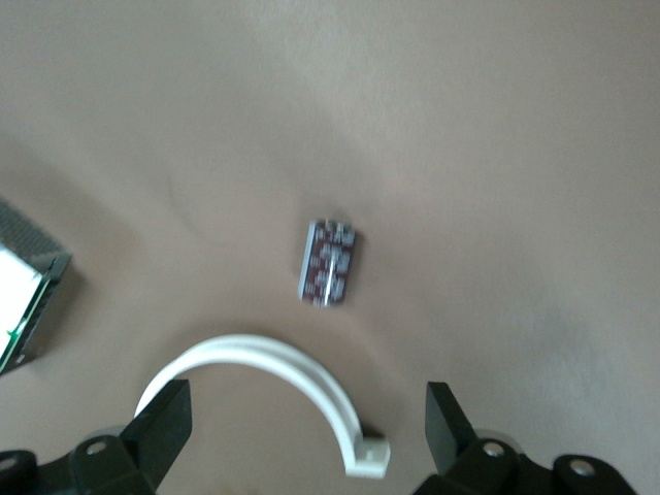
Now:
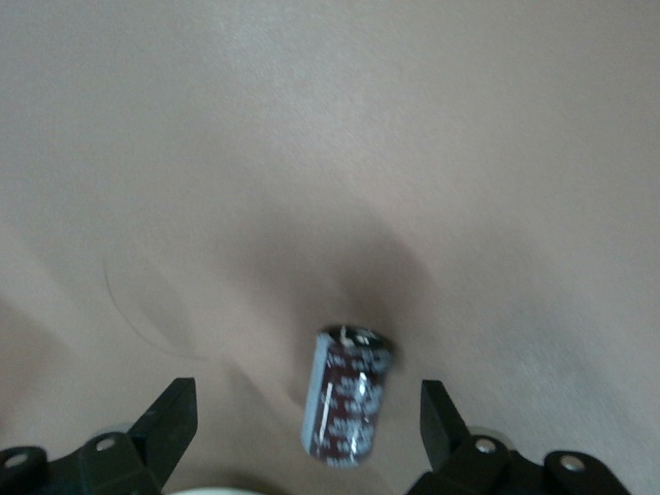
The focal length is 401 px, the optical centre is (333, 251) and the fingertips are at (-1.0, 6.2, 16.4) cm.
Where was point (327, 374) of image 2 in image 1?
[314, 245]
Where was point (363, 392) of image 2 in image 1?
[337, 256]
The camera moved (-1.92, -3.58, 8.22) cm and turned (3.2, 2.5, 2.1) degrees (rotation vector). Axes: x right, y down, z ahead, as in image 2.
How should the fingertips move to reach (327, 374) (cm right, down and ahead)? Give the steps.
Match in image 1: (314, 245)
Lens distortion: small
Without the rotation = (314, 245) rotated by (-3.2, -2.5, -2.1) degrees = (297, 268)
Parallax in y = 268 − 374 = -106 px
Pixels from centre = 268 − 251 = 17 px
Depth = (focal length × move down − pixels from centre × move ahead) / parallax = (401 × (-3.58) − 17 × 8.22) / (-106) = (-1435.58 − 139.74) / (-106) = -1575.32 / (-106) = 14.9 cm
Right of the camera = (x − centre x) × depth / focal length = (327 − 333) × 14.9 / 401 = -0.2 cm
Down from the camera = (y − centre y) × depth / focal length = (374 − 251) × 14.9 / 401 = 4.6 cm
From the fingertips = (right, down, depth) − fingertips = (-0.2, 4.6, 14.9) − (-1.0, 6.2, 16.4) = (0.8, -1.6, -1.5) cm
Between the fingers? maybe
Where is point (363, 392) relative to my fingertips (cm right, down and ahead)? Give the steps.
Match in image 1: (337, 256)
Lens distortion: small
Without the rotation = (337, 256) rotated by (-3.2, -2.5, -2.1) degrees = (320, 279)
Parallax in y = 279 − 392 = -113 px
Pixels from centre = 279 − 251 = 28 px
Depth = (focal length × move down − pixels from centre × move ahead) / parallax = (401 × (-3.58) − 28 × 8.22) / (-113) = (-1435.58 − 230.16) / (-113) = -1665.74 / (-113) = 14.7 cm
Right of the camera = (x − centre x) × depth / focal length = (363 − 333) × 14.7 / 401 = 1.1 cm
Down from the camera = (y − centre y) × depth / focal length = (392 − 251) × 14.7 / 401 = 5.2 cm
From the fingertips = (right, down, depth) − fingertips = (1.1, 5.2, 14.7) − (-1.0, 6.2, 16.4) = (2.1, -1.0, -1.7) cm
Between the fingers? maybe
